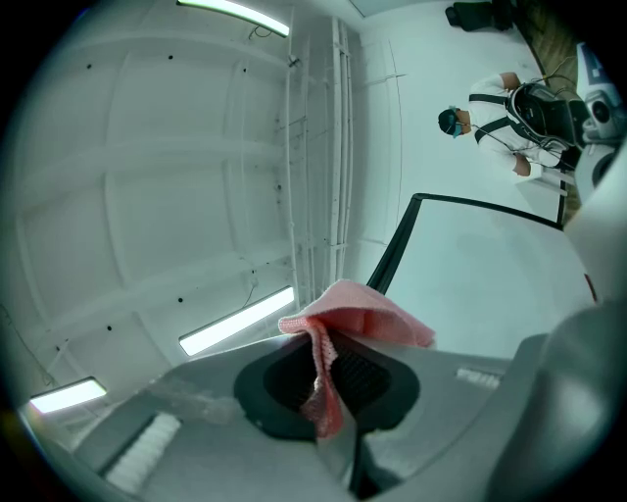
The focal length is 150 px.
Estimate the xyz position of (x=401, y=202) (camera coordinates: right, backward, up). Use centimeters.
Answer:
(105.2, -167.9, 67.6)

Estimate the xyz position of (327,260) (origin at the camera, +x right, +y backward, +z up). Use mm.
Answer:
(152, -2394, -79)

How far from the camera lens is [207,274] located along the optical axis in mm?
1613

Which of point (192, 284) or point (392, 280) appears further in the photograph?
point (192, 284)

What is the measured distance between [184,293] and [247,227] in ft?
3.86

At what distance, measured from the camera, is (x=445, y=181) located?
4.118ft

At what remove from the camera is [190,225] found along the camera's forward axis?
139.5 cm

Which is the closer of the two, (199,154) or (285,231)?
(199,154)

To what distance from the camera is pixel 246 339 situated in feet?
6.84

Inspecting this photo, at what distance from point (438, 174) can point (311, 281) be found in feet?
7.56

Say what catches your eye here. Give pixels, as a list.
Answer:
- cloth (358,315)

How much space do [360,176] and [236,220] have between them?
1.81 meters

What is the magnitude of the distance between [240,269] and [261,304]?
88.0cm

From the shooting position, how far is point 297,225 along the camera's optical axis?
2429 millimetres

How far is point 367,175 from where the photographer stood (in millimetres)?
1843

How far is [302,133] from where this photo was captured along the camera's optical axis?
165.6 centimetres

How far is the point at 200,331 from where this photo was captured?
90.7cm

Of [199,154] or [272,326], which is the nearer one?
[199,154]
